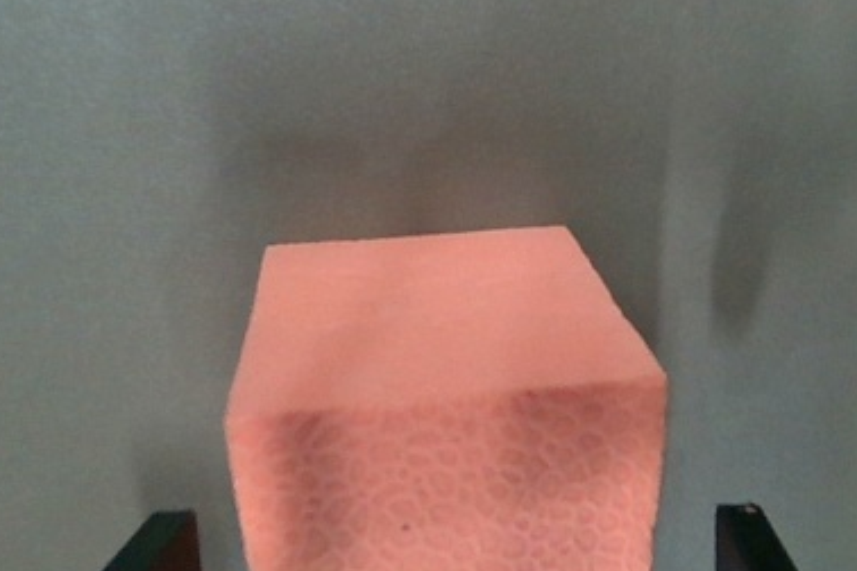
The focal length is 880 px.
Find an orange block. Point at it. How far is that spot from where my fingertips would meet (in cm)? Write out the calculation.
Where the fingertips would meet: pixel (460, 517), depth ≈ 16.4 cm
Orange block: pixel (445, 420), depth ≈ 11.6 cm
Forward = object depth - fingertip depth = 11.6 - 16.4 = -4.8 cm
Right of the fingertips ≈ 0.1 cm
Down from the fingertips ≈ -3.0 cm
Total distance = sqrt(forward^2 + right^2 + down^2) = sqrt((-4.8)^2 + 0.1^2 + (-3.0)^2) = 5.7 cm
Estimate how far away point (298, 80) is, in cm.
16.0
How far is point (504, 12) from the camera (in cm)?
16.1
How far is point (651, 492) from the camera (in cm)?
12.4
